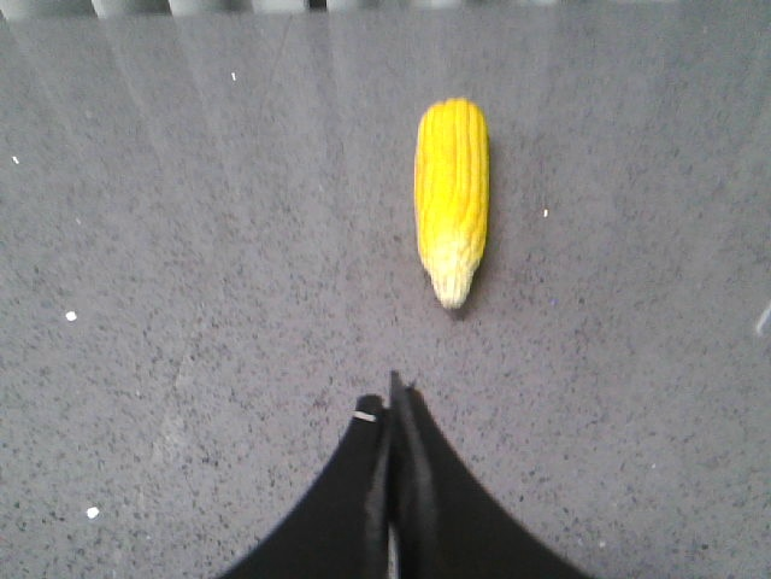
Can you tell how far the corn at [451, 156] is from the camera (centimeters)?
That's 39.6 centimeters.
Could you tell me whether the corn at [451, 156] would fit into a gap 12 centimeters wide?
yes
